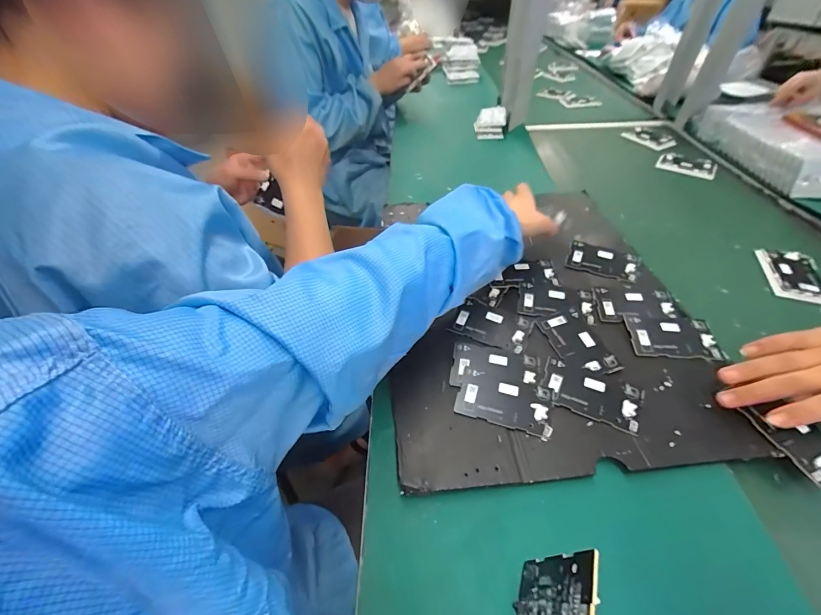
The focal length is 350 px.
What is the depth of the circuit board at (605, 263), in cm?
53.0
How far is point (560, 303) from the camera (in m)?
0.48
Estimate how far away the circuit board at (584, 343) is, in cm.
42.5
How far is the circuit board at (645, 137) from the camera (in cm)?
87.8
